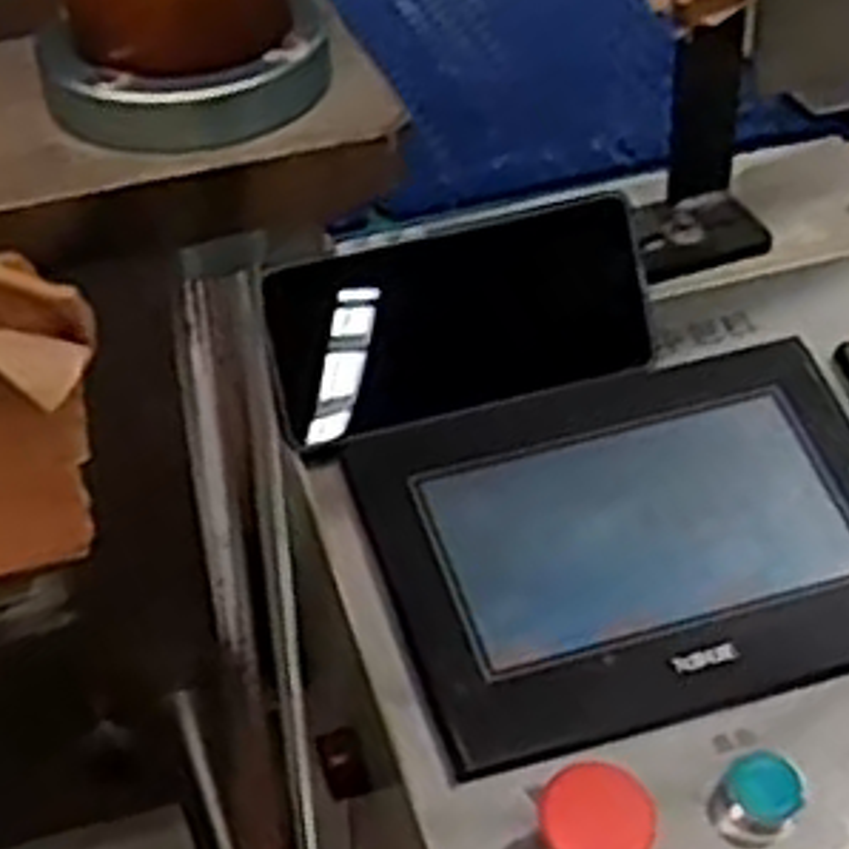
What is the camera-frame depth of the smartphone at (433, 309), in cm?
65.2
